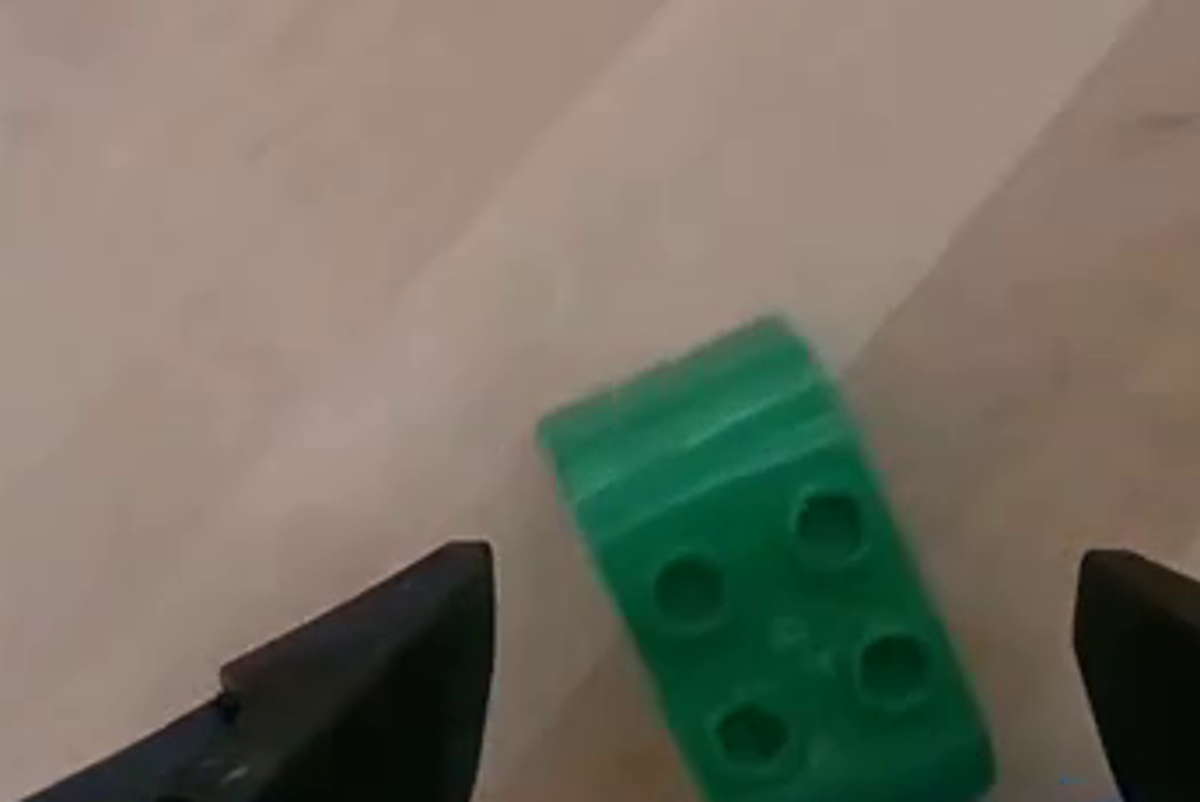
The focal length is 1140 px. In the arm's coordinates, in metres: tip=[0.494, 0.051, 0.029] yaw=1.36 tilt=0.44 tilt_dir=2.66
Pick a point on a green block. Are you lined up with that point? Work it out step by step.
Green block: pixel (725, 499)
Going straight down, the gripper lands at: (758, 603)
Gap right in the picture ≈ -0.003 m
Gap up in the picture ≈ 0.012 m
Picture right, in the arm's axes = (cos(yaw), sin(yaw)) = (cos(1.36), sin(1.36)) = (0.209, 0.978)
Picture up, in the arm's axes = (-sin(yaw), cos(yaw)) = (-0.978, 0.209)
Move = gap right × picture right + gap up × picture up = -0.003 × (0.209, 0.978) + 0.012 × (-0.978, 0.209) = (-0.012, 0.000) m
New position = tip + move = (0.494, 0.051) + (-0.012, 0.000) = (0.482, 0.051) m
Distance to move = √((-0.012)² + 0.000²) = 0.012 m
Lined up (within 0.02 m)? 0.012 < 0.02, so yes
